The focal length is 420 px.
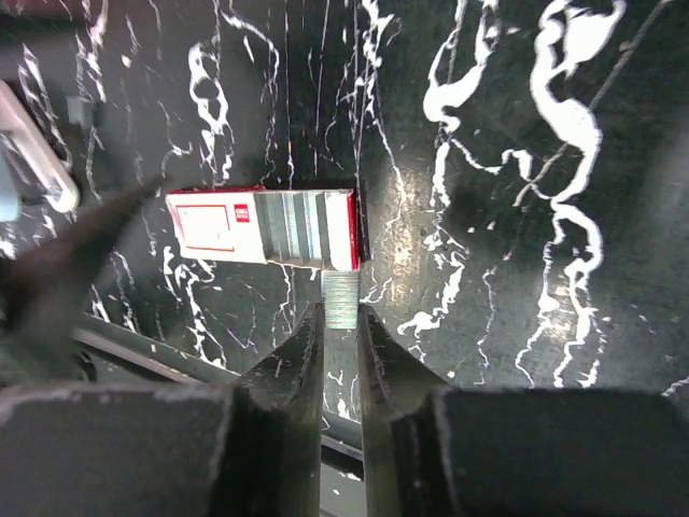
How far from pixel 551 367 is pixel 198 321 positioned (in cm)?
22.0

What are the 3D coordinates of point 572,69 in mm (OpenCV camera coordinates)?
(76, -66, 142)

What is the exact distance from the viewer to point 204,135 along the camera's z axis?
231 mm

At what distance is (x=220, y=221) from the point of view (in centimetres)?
23.0

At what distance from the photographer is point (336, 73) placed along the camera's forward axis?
183 millimetres

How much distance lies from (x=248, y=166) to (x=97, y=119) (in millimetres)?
125

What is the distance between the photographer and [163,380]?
342mm

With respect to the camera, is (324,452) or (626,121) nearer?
(626,121)

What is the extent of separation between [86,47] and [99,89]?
0.024 metres

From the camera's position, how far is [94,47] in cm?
24.9

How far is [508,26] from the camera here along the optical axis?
0.147 m

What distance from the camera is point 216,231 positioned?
0.768 ft

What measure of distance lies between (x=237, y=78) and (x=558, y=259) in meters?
0.170

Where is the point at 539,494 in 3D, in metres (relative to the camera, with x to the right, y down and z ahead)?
(0.014, 0.016, 0.029)

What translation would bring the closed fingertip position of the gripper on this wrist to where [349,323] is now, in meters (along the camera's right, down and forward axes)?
(0.002, 0.002, -0.002)

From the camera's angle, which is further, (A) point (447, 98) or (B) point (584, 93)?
(A) point (447, 98)

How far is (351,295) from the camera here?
0.477 ft

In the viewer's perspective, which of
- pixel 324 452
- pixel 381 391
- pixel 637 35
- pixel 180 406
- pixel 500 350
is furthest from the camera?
pixel 324 452

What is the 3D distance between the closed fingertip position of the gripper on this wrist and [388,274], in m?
0.061

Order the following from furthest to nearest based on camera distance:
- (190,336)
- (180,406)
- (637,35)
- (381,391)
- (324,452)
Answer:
(190,336)
(324,452)
(637,35)
(381,391)
(180,406)

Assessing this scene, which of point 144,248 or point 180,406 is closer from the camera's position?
point 180,406

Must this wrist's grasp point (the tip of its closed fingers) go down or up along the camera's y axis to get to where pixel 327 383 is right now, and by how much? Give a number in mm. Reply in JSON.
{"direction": "down", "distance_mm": 52}

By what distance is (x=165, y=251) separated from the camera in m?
0.281

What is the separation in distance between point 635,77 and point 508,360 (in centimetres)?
11.9

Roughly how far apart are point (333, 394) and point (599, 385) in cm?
14.0

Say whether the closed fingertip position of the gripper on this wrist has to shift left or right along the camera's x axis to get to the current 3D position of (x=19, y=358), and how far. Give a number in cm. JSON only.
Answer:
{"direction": "left", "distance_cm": 9.2}

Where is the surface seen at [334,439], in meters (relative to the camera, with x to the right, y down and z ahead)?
(-0.009, 0.113, 0.268)
